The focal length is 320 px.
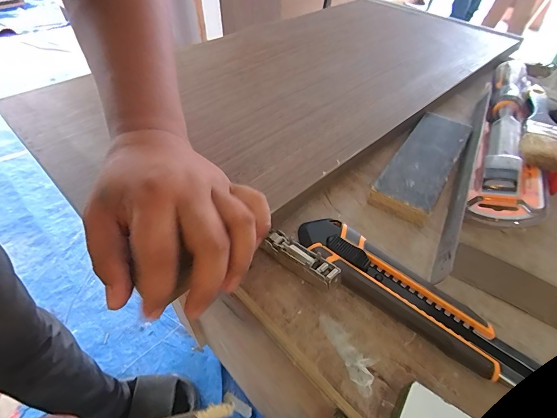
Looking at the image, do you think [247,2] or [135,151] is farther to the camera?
[247,2]

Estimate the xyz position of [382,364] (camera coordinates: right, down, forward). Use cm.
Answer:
(7.0, 10.4, 21.1)

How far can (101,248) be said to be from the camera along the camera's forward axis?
0.21m

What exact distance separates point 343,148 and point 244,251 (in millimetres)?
167

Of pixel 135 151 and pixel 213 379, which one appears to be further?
pixel 213 379

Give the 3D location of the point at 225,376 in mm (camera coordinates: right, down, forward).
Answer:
(-144, 461, 893)

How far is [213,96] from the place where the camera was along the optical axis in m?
0.40

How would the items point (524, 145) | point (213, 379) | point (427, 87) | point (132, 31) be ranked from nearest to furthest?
point (132, 31)
point (524, 145)
point (427, 87)
point (213, 379)

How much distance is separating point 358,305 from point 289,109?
232 mm

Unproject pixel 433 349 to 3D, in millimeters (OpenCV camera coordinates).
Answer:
(109, 98, 218)

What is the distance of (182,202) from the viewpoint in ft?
0.65

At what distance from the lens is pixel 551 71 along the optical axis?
18.70 inches

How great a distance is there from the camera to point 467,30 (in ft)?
1.89

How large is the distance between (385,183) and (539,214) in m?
0.13

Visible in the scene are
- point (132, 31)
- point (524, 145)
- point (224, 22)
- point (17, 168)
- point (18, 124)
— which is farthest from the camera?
point (224, 22)

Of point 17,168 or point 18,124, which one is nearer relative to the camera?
point 18,124

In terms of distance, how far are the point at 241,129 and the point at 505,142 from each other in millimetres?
284

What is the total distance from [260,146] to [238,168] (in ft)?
0.12

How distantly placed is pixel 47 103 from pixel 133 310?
766mm

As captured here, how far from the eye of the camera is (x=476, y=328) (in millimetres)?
214

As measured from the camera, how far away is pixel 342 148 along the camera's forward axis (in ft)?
1.04

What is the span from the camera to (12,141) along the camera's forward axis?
1.56m

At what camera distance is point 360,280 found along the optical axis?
234mm
